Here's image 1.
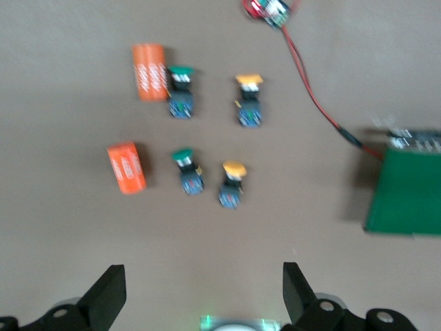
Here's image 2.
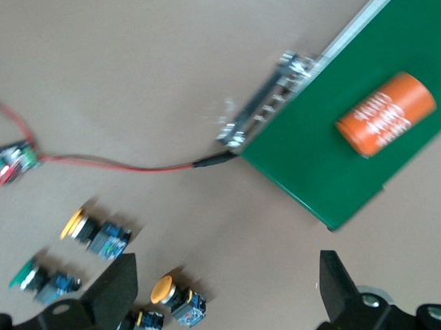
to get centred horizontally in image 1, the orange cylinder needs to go right.
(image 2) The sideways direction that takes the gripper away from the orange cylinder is left.
